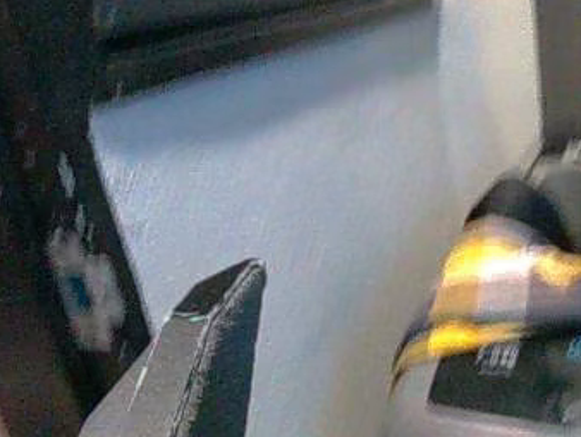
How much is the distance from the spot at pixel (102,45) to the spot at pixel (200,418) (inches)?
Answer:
Around 13.5 inches.
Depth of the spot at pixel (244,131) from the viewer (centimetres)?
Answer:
Around 50.6 centimetres.
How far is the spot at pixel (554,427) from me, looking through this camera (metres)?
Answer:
Around 0.361 metres.
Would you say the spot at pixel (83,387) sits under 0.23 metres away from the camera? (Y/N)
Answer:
N.
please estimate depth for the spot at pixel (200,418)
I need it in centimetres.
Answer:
Around 7.9 centimetres.
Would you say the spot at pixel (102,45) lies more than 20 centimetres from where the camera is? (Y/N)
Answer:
Y.
